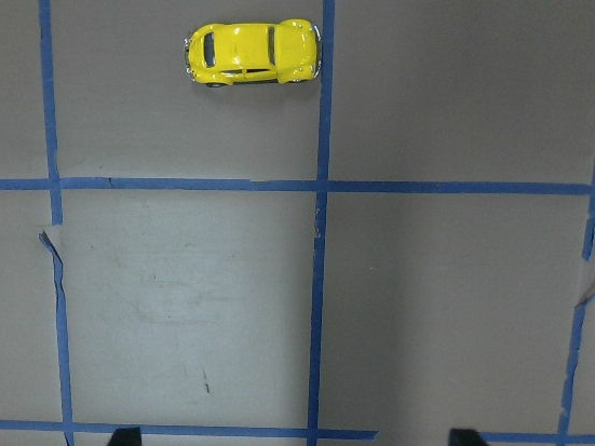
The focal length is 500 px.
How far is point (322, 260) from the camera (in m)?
0.461
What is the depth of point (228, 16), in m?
0.429
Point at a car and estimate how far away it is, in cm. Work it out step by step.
Pixel: (226, 54)
Edge pixels: (185, 56), (320, 49)
Size in the image = sqrt((320 - 185)**2 + (56 - 49)**2) = 135 px
Real size ~ 11.2 cm
Distance = focal length * real size / size in the image = 500 * 11.2 / 135 = 41.5 cm
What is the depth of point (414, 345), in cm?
47.3
